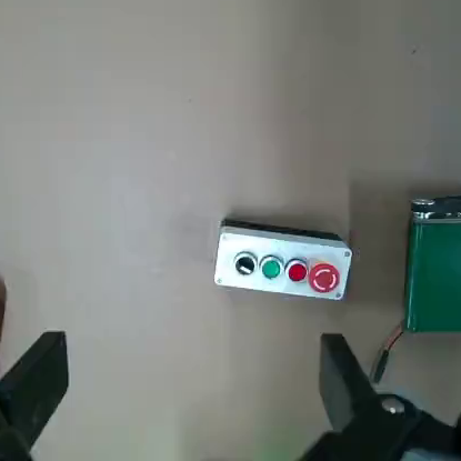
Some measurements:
Operator: What direction should the gripper shift laterally to get farther from the emergency-stop button near (322, 274)? Format: JSON
Robot: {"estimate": "left"}
Operator: is the green button near (270, 267) left of my fingertips? Format: JSON
Robot: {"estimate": false}
Operator: fingertips short of the emergency-stop button near (322, 274) after moving the gripper 0.2 meters forward? Format: JSON
Robot: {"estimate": true}
